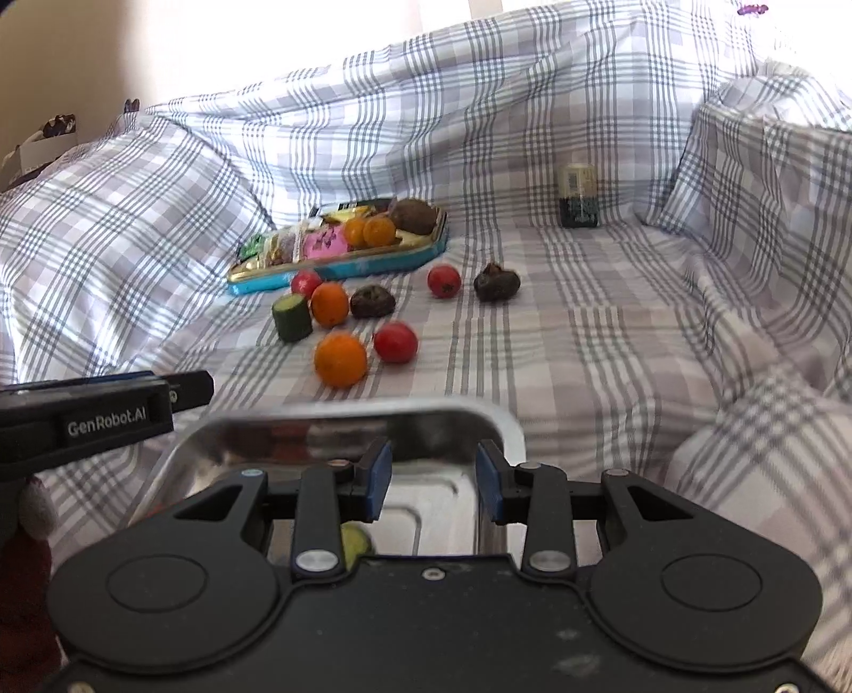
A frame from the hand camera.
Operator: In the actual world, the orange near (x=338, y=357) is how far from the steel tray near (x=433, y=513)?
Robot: Approx. 13 centimetres.
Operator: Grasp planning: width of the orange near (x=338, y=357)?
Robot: Approx. 4 centimetres.
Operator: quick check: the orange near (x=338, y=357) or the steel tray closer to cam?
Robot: The steel tray.
